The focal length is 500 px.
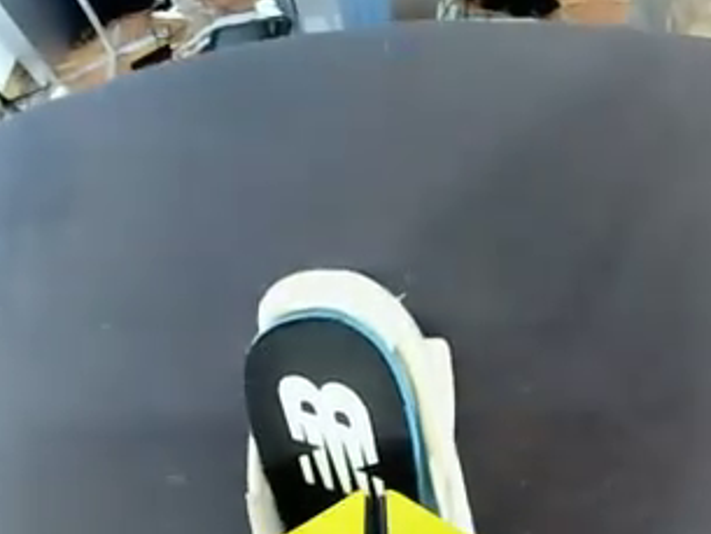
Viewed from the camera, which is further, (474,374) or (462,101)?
(462,101)

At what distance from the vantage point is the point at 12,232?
1.164ft

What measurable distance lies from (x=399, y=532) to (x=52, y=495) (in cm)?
29.1

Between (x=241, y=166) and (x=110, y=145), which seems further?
(x=110, y=145)

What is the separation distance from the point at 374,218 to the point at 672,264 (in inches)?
7.75

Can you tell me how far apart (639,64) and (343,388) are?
372 millimetres

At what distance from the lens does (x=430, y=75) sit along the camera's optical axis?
1.165ft

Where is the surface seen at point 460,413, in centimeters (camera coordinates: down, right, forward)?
(7.9, 5.6, 25.3)

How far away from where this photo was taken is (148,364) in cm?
28.8

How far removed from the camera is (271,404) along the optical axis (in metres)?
0.169

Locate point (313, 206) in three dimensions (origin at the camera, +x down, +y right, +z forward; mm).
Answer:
(-39, -27, 319)

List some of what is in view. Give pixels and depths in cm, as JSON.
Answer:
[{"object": "insole", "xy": [325, 423], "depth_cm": 16.8}]

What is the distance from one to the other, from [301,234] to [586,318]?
18.1cm

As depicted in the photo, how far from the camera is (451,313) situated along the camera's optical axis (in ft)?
0.909

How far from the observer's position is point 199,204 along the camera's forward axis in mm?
332

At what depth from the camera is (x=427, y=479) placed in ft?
0.521

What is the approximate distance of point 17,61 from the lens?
59.35 inches

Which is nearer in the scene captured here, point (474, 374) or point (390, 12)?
point (474, 374)
